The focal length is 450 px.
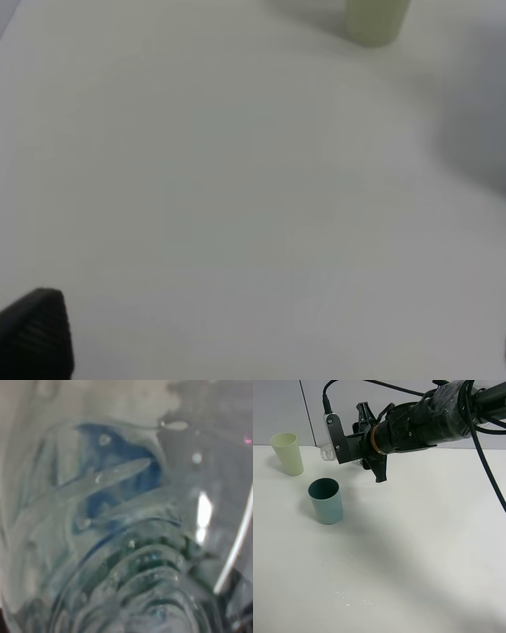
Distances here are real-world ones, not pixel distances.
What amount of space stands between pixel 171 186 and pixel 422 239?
7.50 inches

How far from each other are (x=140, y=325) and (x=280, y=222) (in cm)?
12.0

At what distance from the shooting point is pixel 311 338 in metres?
0.296

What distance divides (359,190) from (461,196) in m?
0.074

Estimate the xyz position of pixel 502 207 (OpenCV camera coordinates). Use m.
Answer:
(0.182, 0.012, 0.332)

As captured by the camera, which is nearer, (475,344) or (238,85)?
(475,344)

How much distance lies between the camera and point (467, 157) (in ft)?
1.156

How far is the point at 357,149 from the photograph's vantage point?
359mm

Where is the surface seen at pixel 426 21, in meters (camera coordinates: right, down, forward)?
(0.162, -0.158, 0.420)

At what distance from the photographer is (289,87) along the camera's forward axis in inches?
15.37

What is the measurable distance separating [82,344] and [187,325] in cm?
7.0

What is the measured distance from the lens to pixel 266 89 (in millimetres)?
390

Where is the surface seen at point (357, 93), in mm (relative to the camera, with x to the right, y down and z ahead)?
(90, -83, 385)

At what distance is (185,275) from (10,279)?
12.4cm

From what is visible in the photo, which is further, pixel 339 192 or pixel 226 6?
pixel 226 6

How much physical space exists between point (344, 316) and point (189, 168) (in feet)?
0.525

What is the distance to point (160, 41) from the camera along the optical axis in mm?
421

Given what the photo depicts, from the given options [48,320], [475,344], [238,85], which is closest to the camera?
[48,320]

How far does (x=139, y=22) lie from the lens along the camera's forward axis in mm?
434

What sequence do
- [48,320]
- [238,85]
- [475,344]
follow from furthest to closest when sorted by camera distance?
1. [238,85]
2. [475,344]
3. [48,320]

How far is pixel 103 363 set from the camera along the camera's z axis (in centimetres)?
29.4

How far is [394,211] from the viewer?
0.334m
